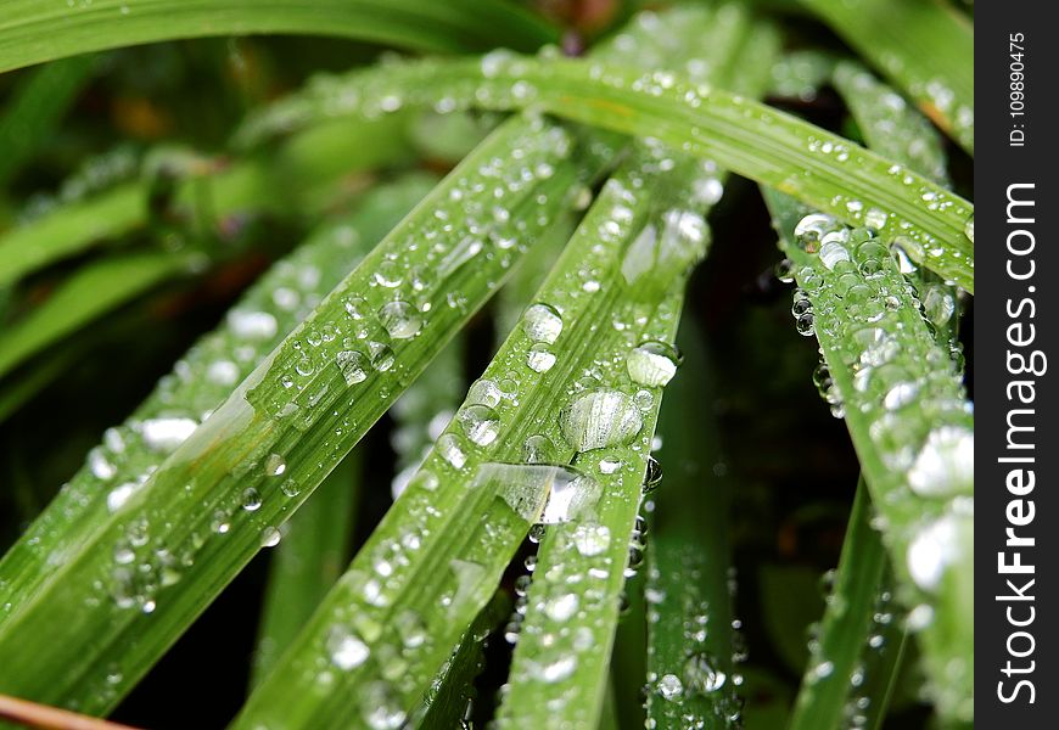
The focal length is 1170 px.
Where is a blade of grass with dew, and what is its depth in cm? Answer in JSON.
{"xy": [672, 125], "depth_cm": 9.3}
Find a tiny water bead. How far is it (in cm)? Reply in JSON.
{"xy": [600, 420], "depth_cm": 7.8}
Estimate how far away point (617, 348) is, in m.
0.084
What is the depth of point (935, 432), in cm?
6.8
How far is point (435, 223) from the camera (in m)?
0.089
